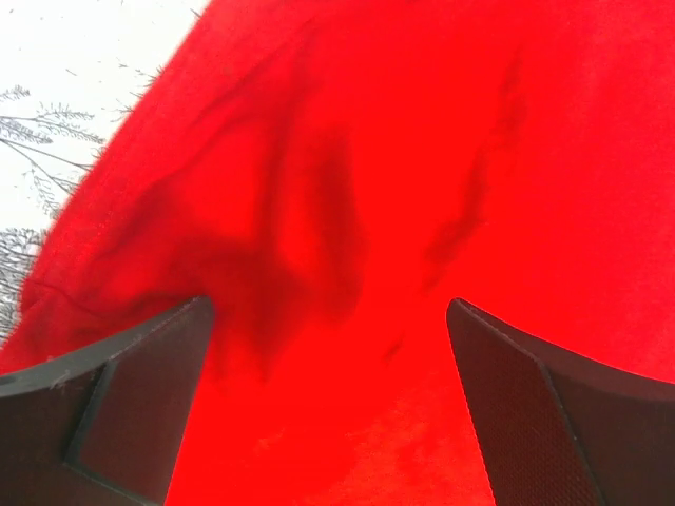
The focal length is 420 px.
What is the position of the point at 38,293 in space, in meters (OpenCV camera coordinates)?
(-0.092, 0.012, 0.129)

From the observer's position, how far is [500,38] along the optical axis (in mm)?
146

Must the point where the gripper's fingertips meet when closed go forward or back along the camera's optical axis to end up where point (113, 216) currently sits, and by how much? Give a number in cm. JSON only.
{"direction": "back", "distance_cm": 2.3}

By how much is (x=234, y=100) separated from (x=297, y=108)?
0.066 feet

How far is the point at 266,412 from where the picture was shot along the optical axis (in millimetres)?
171

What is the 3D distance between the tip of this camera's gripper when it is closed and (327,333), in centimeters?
2.0

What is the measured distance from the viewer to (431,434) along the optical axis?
0.197 metres

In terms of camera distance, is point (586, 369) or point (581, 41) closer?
point (586, 369)

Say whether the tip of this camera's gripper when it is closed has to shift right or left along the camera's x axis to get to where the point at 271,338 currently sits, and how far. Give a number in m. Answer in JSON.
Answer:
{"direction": "left", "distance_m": 0.021}

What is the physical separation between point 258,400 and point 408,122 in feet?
0.401

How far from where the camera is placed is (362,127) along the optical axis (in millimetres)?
142

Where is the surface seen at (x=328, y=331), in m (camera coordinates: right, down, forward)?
(0.000, 0.030, 0.165)

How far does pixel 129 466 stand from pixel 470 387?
0.305 feet

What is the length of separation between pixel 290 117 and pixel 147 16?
4.8 cm

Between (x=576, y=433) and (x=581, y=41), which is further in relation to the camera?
(x=581, y=41)

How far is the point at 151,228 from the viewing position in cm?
13.2

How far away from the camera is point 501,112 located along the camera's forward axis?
0.158 metres

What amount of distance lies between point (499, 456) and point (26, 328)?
145 millimetres

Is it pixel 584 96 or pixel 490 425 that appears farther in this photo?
pixel 584 96

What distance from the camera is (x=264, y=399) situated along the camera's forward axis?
0.169 m

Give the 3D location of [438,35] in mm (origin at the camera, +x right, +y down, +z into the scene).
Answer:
(37, -75, 138)

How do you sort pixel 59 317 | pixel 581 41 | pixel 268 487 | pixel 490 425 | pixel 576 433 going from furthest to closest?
1. pixel 268 487
2. pixel 581 41
3. pixel 59 317
4. pixel 490 425
5. pixel 576 433

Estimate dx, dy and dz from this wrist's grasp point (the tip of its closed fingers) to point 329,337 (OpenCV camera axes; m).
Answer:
(0.002, 0.015, 0.017)

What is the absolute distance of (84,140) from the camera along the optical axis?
0.119 metres

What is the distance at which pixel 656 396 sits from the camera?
6.2 cm

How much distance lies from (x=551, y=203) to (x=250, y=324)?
137 millimetres

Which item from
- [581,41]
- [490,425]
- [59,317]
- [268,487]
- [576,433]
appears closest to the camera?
[576,433]
